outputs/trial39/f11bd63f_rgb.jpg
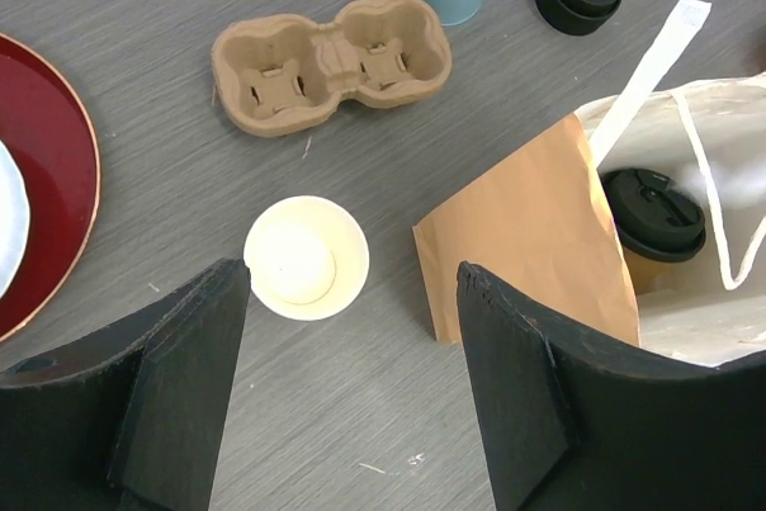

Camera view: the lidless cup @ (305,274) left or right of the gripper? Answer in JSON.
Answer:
{"value": "left"}
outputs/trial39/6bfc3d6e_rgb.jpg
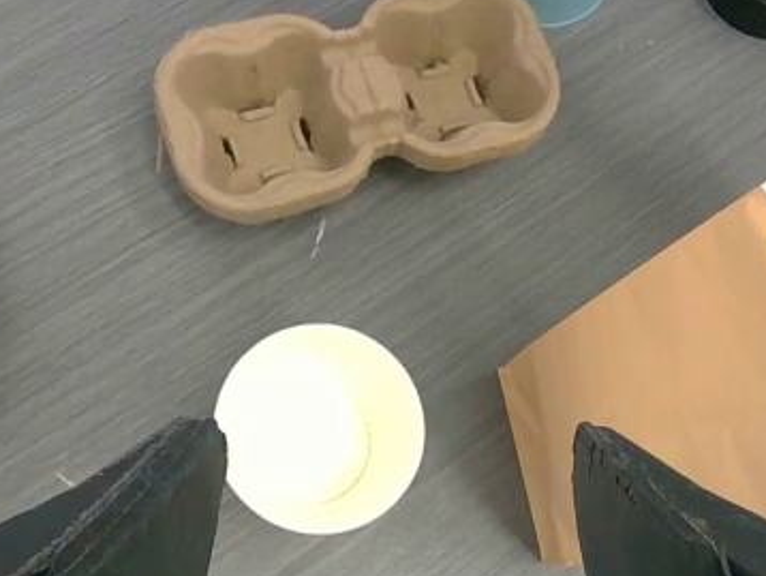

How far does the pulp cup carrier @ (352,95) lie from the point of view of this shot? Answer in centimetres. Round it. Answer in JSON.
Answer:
{"value_cm": 44}
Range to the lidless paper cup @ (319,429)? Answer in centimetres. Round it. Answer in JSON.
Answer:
{"value_cm": 37}
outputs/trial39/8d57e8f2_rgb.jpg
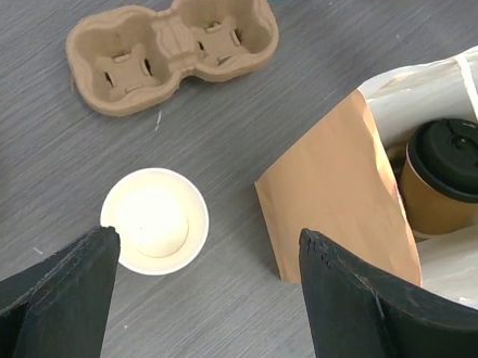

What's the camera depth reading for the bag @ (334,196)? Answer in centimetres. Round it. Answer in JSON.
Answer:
{"value_cm": 27}
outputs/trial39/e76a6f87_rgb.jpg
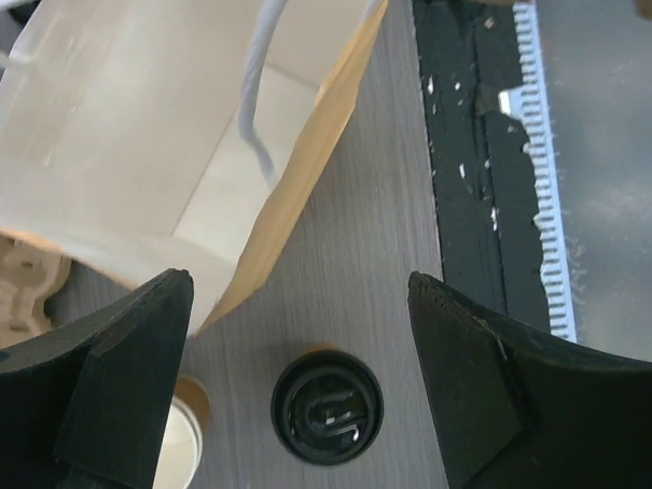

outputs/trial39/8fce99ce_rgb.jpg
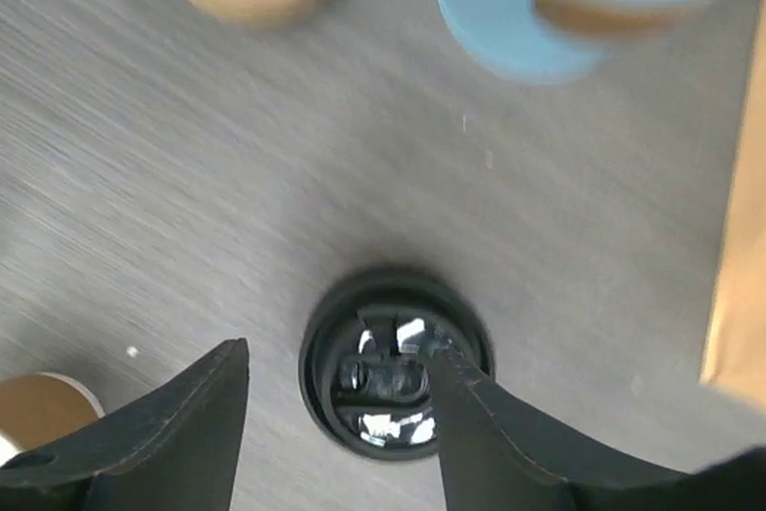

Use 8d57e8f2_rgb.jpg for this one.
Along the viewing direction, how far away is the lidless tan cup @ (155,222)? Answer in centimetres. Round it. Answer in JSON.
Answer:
{"value_cm": 38}
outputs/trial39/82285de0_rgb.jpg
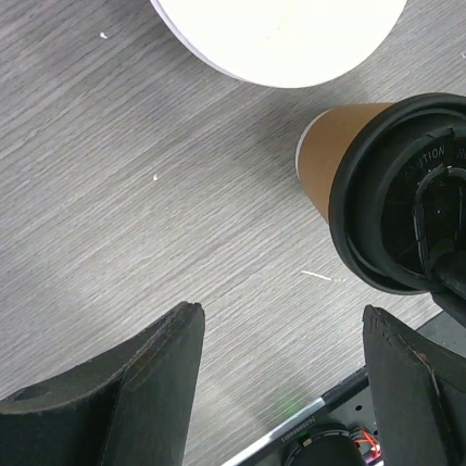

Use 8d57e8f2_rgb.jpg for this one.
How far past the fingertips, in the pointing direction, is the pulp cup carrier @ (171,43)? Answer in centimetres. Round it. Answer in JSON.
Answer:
{"value_cm": 30}
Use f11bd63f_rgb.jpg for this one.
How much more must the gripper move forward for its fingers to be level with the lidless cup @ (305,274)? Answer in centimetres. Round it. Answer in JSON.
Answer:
{"value_cm": 15}
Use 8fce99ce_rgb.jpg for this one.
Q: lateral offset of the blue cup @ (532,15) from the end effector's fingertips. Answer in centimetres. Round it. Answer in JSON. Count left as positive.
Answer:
{"left_cm": -7}
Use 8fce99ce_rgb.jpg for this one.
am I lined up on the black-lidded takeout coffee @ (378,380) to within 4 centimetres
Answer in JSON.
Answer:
{"value": false}
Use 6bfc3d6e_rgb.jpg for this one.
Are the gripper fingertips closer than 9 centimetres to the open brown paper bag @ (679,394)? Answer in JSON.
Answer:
{"value": false}
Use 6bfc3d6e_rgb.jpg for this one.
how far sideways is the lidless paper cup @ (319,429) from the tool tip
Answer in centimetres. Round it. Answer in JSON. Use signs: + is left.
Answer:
{"left_cm": 4}
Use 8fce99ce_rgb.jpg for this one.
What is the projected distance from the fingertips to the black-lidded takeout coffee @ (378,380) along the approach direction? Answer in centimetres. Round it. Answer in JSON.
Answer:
{"value_cm": 4}
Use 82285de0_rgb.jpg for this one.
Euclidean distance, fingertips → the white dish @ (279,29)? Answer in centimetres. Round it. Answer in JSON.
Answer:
{"value_cm": 14}
